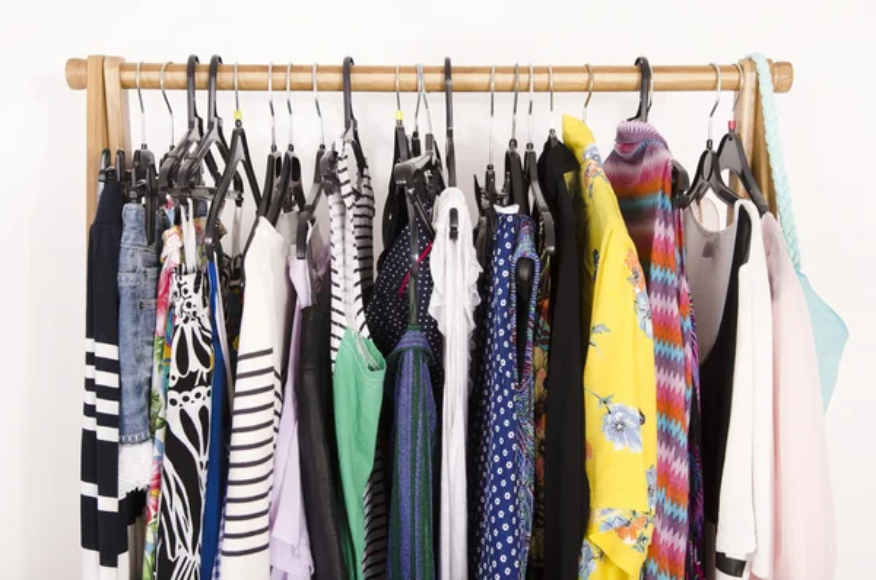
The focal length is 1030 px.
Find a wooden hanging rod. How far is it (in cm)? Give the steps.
Location: (434, 76)
Endpoints: (66, 70), (790, 76)
Size in pixels = sqrt((790 - 66)**2 + (76 - 70)**2) = 724 px
Actual size ~ 108.9 cm
Depth = focal length * actual size / size in pixels = 1030 * 108.9 / 724 = 154.9 cm
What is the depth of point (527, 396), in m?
1.409
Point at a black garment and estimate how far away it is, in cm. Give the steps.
Location: (104, 392)
Endpoints: (104, 567), (110, 181)
Size in pixels = sqrt((110 - 104)**2 + (567 - 181)**2) = 386 px
Actual size ~ 53.4 cm
Depth = focal length * actual size / size in pixels = 1030 * 53.4 / 386 = 142.5 cm
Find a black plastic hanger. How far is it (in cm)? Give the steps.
Location: (317, 186)
Endpoints: (302, 259), (316, 65)
Size in pixels = sqrt((316 - 302)**2 + (259 - 65)**2) = 195 px
Actual size ~ 27.3 cm
Depth = focal length * actual size / size in pixels = 1030 * 27.3 / 195 = 144.2 cm
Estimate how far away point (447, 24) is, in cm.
185.0
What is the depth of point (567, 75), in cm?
154.3
